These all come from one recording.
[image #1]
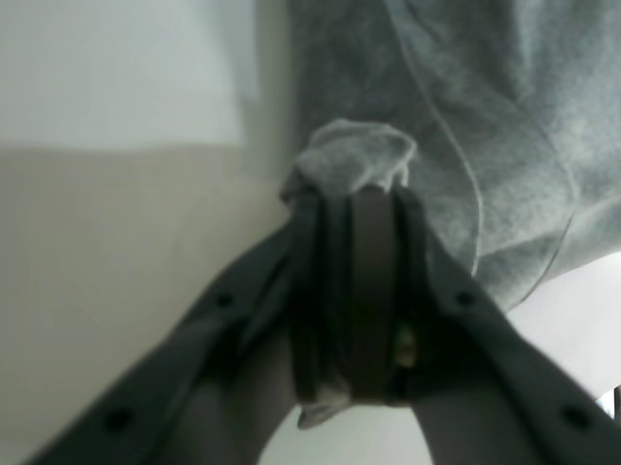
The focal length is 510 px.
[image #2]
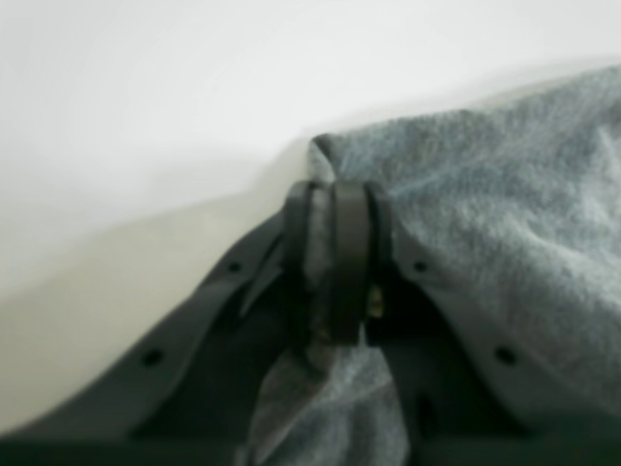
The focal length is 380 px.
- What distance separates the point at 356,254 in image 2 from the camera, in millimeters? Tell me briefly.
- Looks like 91 mm.
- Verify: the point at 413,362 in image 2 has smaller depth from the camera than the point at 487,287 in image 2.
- Yes.
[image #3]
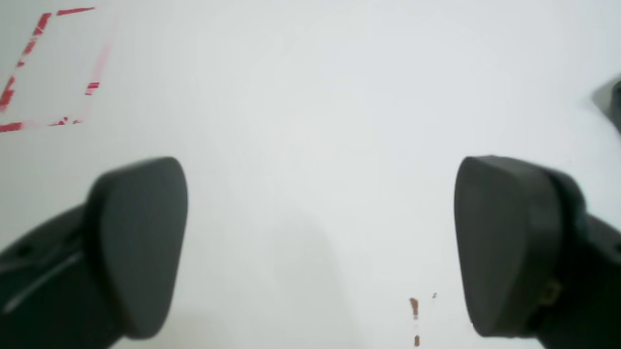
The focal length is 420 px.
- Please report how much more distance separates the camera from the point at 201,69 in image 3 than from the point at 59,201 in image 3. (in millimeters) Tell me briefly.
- About 51 mm.
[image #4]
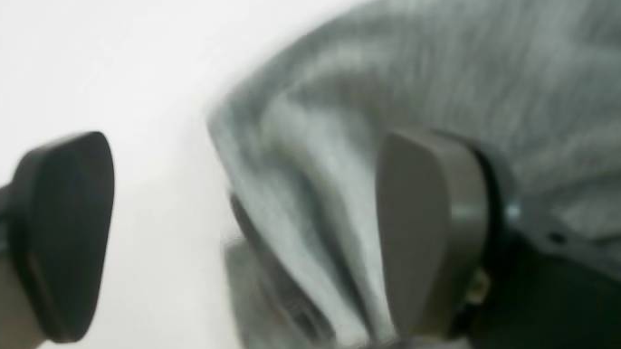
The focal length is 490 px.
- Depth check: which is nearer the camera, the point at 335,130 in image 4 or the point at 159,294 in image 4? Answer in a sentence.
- Pretty sure it's the point at 335,130 in image 4.
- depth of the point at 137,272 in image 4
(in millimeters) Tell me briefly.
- 257 mm from the camera.
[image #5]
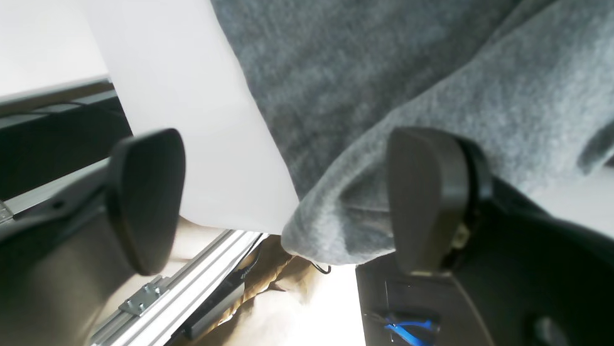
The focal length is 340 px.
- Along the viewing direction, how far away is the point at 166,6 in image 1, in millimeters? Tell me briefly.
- Roughly 173 mm from the viewpoint.
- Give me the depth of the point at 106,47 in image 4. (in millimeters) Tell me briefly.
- 241 mm from the camera.
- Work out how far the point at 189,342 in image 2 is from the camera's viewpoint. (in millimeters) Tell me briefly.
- Around 66 mm.
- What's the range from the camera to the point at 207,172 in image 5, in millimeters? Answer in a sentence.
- That's 262 mm.
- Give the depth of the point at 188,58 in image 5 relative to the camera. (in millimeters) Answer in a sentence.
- It's roughly 222 mm from the lens.
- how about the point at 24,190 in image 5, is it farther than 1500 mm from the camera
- No.
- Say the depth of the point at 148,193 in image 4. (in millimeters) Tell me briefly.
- Maybe 250 mm.
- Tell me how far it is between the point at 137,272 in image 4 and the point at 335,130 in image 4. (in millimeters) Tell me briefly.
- Roughly 135 mm.
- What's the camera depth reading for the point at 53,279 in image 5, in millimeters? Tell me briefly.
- Roughly 64 mm from the viewpoint.
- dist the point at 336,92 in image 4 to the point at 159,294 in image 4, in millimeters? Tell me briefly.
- Roughly 143 mm in a straight line.
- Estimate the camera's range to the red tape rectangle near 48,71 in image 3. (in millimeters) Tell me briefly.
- Depth: 372 mm.
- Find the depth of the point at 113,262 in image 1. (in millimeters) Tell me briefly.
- Approximately 163 mm.
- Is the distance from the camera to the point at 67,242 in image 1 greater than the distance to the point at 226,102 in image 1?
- No.
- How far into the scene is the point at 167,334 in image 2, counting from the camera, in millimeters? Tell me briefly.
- About 68 mm.
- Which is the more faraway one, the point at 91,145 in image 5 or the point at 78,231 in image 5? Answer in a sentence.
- The point at 91,145 in image 5 is more distant.
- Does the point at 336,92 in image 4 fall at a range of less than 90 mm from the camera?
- No.
